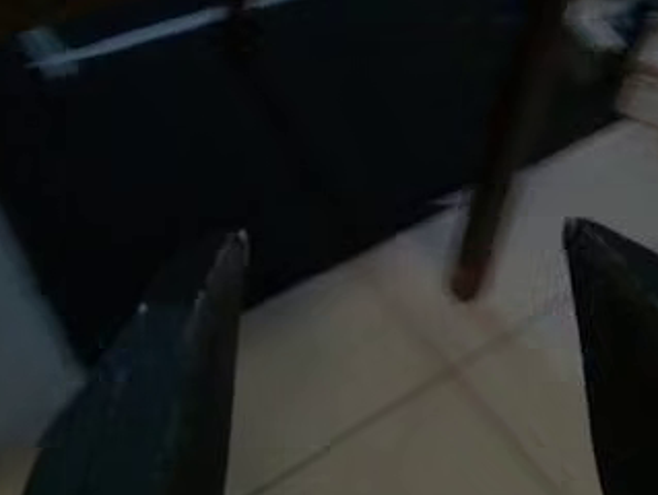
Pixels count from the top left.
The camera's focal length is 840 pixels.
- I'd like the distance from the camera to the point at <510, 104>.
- 0.829 m
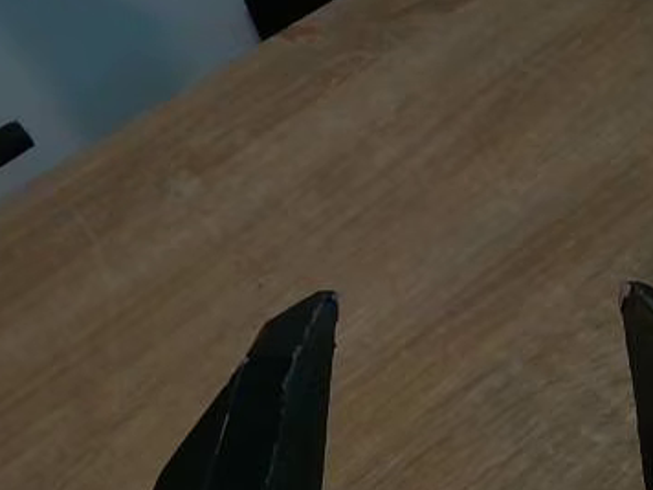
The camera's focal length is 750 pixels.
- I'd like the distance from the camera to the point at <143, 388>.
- 0.286 m
